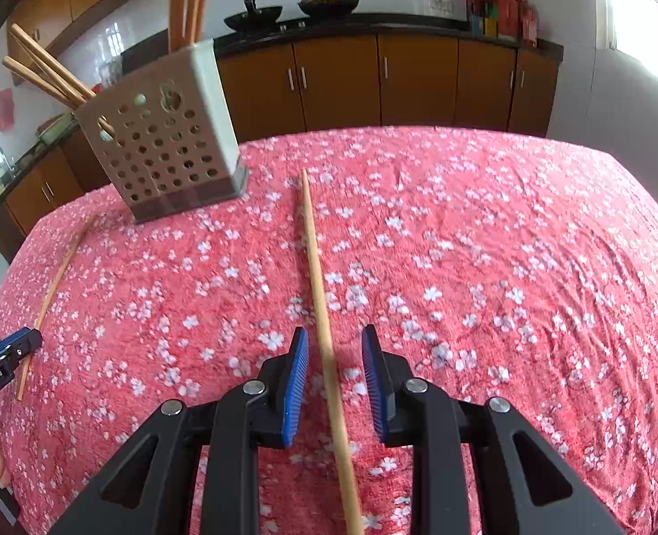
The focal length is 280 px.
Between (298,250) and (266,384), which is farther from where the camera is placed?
(298,250)

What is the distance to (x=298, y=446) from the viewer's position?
0.343 feet

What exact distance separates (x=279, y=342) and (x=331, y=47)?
127.1cm

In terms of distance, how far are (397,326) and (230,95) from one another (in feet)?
4.350

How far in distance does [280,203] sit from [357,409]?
0.552ft

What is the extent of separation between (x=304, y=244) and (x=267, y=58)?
47.24 inches

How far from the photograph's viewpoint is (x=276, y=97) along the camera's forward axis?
1090 mm

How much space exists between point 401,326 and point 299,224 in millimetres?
107

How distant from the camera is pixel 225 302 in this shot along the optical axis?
6.34 inches

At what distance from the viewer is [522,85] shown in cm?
99.0

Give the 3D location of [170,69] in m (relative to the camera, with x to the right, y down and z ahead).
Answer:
(-0.114, -0.140, 0.133)

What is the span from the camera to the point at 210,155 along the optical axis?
0.657 feet

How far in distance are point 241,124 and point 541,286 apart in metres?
1.374

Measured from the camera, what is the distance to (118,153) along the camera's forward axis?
0.175m

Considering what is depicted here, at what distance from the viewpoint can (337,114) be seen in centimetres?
118.8

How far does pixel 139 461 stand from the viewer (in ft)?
0.146

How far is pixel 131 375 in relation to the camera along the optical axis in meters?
0.130

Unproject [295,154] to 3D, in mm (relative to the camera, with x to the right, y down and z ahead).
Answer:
(-36, -120, 277)

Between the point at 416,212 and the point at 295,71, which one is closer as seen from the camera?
the point at 416,212

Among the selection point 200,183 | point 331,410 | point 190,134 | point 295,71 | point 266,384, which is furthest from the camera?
point 295,71

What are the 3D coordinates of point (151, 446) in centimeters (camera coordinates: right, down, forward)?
(-4.9, 4.9, 5.1)

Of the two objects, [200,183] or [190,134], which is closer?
[190,134]

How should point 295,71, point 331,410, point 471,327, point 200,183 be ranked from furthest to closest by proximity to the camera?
point 295,71, point 200,183, point 471,327, point 331,410
